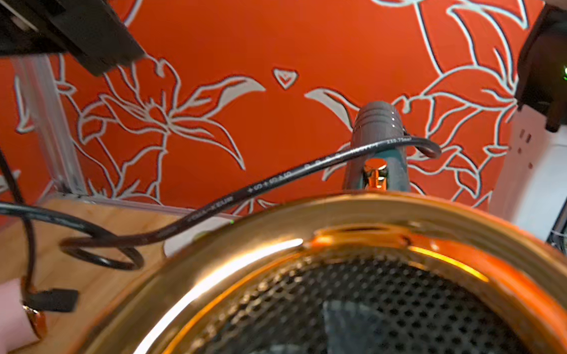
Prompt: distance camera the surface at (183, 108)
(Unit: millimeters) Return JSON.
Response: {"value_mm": 613}

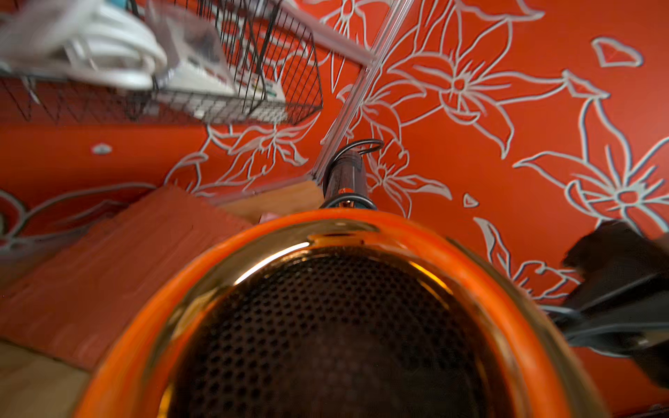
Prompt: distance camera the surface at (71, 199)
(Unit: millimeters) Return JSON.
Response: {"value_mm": 348}

